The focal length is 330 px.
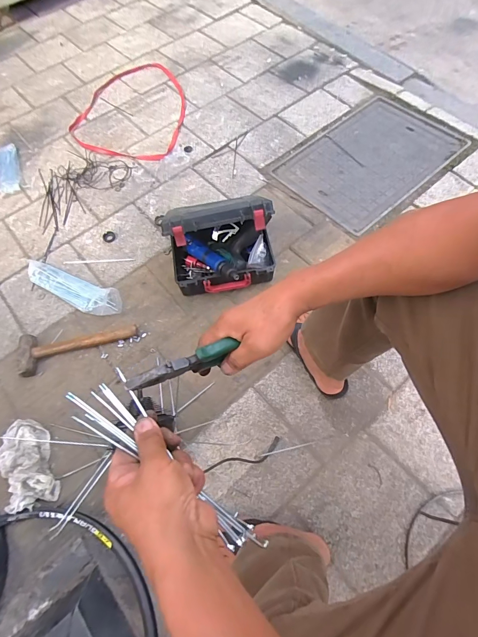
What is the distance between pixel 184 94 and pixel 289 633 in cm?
159.6

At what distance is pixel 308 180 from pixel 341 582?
113.9 cm

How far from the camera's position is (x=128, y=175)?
117.4 cm

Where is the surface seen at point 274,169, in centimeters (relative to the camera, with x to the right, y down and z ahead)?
(12.6, -53.7, 120.6)

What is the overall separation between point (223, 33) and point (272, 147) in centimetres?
74.4

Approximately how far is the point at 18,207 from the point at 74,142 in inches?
13.01

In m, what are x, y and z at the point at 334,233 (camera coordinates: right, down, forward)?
(0.300, -0.267, 1.052)

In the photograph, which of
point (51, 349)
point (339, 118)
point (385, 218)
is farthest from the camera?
point (339, 118)

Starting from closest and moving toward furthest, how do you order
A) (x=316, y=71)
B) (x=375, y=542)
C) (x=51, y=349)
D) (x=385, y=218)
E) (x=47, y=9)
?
(x=375, y=542), (x=51, y=349), (x=385, y=218), (x=316, y=71), (x=47, y=9)

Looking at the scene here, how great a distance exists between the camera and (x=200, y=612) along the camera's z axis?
0.777 ft

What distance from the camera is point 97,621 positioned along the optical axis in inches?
24.71

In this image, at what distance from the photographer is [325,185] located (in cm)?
116.9

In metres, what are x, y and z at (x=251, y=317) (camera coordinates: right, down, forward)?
(0.015, -0.001, 0.396)

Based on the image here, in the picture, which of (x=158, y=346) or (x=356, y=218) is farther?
(x=356, y=218)

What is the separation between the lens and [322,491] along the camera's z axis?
29.35 inches

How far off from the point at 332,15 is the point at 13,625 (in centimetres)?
232.9

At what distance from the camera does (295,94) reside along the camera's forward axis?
4.406ft

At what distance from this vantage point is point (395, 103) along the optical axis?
1.322 metres

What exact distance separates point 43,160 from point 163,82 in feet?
1.905

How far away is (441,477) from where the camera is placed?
0.744 m

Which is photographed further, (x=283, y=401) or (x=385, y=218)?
(x=385, y=218)

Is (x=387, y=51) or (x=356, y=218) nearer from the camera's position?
(x=356, y=218)

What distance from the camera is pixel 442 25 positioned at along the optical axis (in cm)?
159.3
